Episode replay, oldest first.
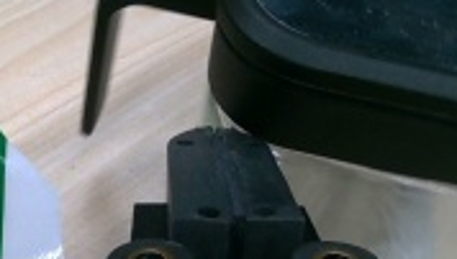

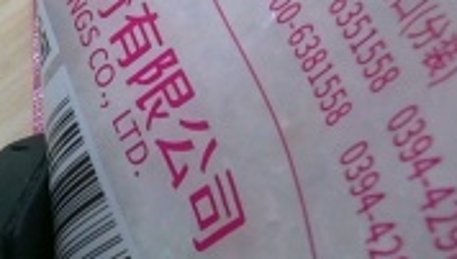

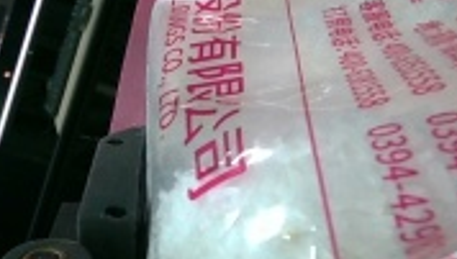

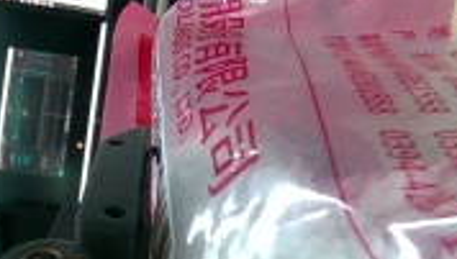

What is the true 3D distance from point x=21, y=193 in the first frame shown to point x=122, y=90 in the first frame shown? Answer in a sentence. That's roughly 9.3 cm.
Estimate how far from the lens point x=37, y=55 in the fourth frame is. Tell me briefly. Maybe 167.9 cm.
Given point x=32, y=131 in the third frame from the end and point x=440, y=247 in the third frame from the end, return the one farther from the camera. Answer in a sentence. That's point x=32, y=131 in the third frame from the end.
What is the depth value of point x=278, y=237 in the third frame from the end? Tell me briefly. Close to 6.2 cm.
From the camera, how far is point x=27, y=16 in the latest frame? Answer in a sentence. It's roughly 169.0 cm from the lens.
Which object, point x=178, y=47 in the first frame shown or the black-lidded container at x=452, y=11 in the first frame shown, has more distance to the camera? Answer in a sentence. Point x=178, y=47 in the first frame shown is the farther one.
